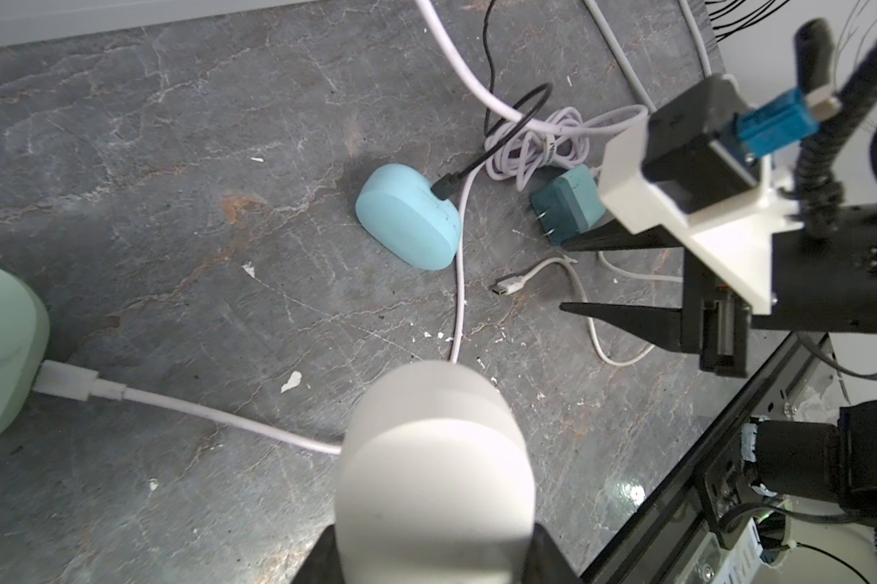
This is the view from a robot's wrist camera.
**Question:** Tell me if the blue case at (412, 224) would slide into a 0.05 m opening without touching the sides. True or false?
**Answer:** true

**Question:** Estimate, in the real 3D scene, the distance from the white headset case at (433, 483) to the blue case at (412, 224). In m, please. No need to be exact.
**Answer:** 0.15 m

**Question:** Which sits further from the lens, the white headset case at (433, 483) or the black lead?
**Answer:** the black lead

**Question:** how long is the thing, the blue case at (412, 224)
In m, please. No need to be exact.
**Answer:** 0.06 m

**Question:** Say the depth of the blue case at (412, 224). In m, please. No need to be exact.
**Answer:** 0.21 m

